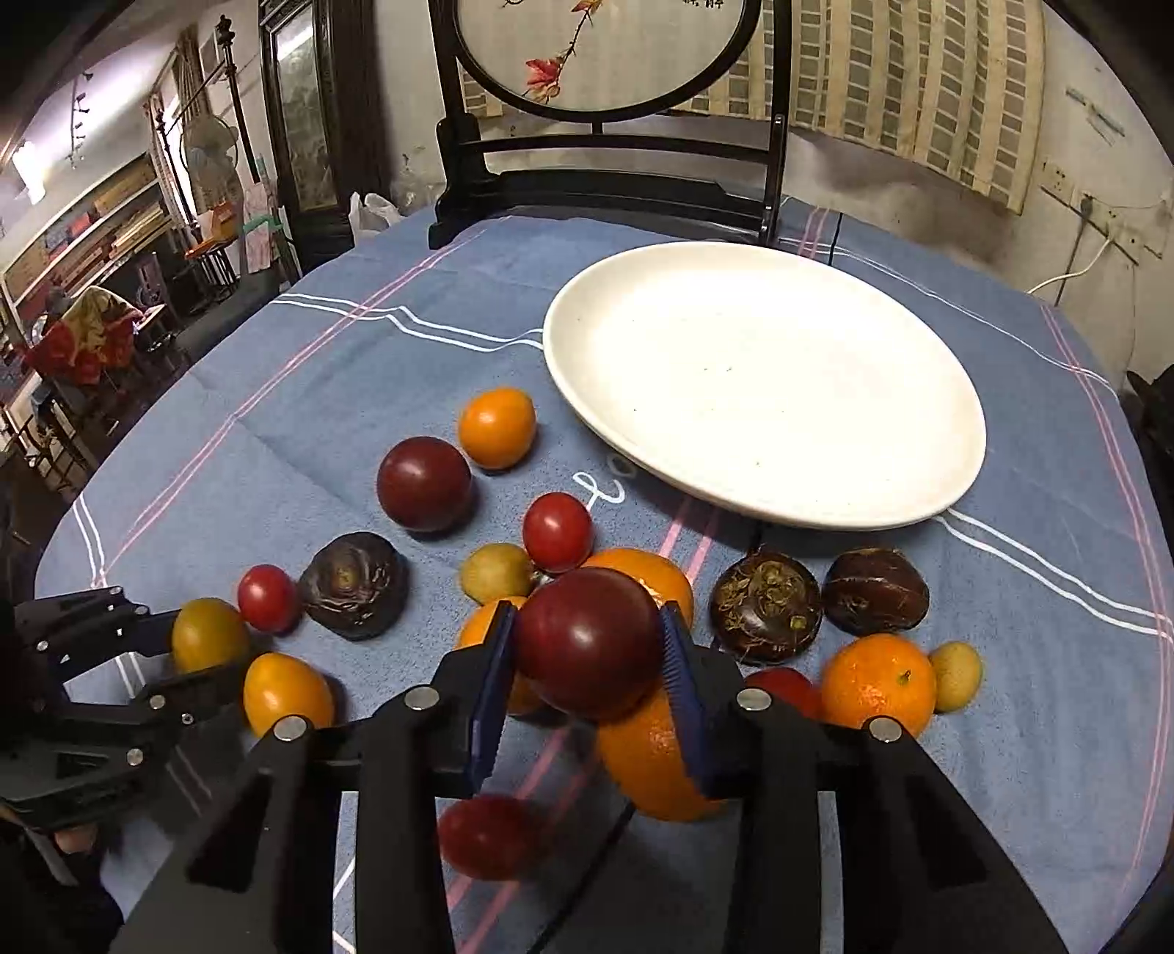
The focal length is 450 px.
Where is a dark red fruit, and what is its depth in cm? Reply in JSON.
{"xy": [425, 481], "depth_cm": 17.4}
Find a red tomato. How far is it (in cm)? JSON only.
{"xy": [556, 525], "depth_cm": 16.7}
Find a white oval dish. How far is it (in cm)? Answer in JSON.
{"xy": [760, 379], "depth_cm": 23.8}
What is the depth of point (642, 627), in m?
0.105
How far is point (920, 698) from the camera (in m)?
0.106
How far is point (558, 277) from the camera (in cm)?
34.1
